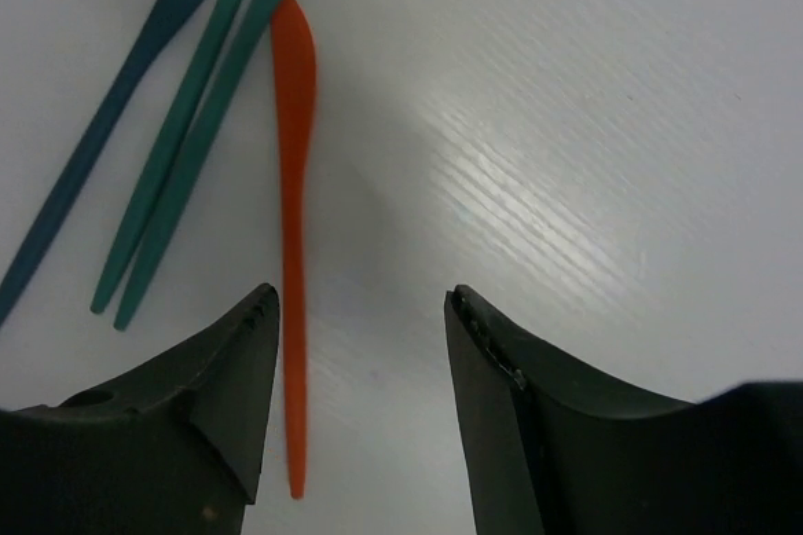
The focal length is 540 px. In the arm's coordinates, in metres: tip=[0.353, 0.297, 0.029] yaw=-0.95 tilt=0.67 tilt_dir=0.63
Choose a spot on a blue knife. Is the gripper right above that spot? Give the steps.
Blue knife: pixel (116, 112)
Going straight down, the gripper lands at: (364, 258)
Gap right in the picture ≈ -0.082 m
Gap up in the picture ≈ 0.051 m
Picture right, in the arm's axes = (cos(yaw), sin(yaw)) = (cos(-0.95), sin(-0.95)) = (0.582, -0.813)
Picture up, in the arm's axes = (-sin(yaw), cos(yaw)) = (0.813, 0.582)
Move = gap right * picture right + gap up * picture up = -0.082 * (0.582, -0.813) + 0.051 * (0.813, 0.582) = (-0.006, 0.096) m
Goal = tip + move = (0.353, 0.297) + (-0.006, 0.096) = (0.347, 0.393) m
Distance to move = sqrt((-0.006)^2 + 0.096^2) = 0.096 m
Lined up (within 0.02 m)? 0.096 >= 0.02, so no
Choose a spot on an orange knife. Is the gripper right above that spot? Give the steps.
Orange knife: pixel (292, 235)
Going straight down, the gripper lands at: (364, 258)
Gap right in the picture ≈ -0.024 m
Gap up in the picture ≈ 0.009 m
Picture right, in the arm's axes = (cos(yaw), sin(yaw)) = (cos(-0.95), sin(-0.95)) = (0.582, -0.813)
Picture up, in the arm's axes = (-sin(yaw), cos(yaw)) = (0.813, 0.582)
Move = gap right * picture right + gap up * picture up = -0.024 * (0.582, -0.813) + 0.009 * (0.813, 0.582) = (-0.007, 0.025) m
Goal = tip + move = (0.353, 0.297) + (-0.007, 0.025) = (0.346, 0.322) m
Distance to move = sqrt((-0.007)^2 + 0.025^2) = 0.026 m
Lined up (within 0.02 m)? 0.026 >= 0.02, so no
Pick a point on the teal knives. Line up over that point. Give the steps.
Teal knives: pixel (219, 84)
Going straight down, the gripper lands at: (364, 258)
Gap right in the picture ≈ -0.046 m
Gap up in the picture ≈ 0.059 m
Picture right, in the arm's axes = (cos(yaw), sin(yaw)) = (cos(-0.95), sin(-0.95)) = (0.582, -0.813)
Picture up, in the arm's axes = (-sin(yaw), cos(yaw)) = (0.813, 0.582)
Move = gap right * picture right + gap up * picture up = -0.046 * (0.582, -0.813) + 0.059 * (0.813, 0.582) = (0.021, 0.072) m
Goal = tip + move = (0.353, 0.297) + (0.021, 0.072) = (0.374, 0.369) m
Distance to move = sqrt(0.021^2 + 0.072^2) = 0.075 m
Lined up already (within 0.02 m)? 0.075 >= 0.02, so no
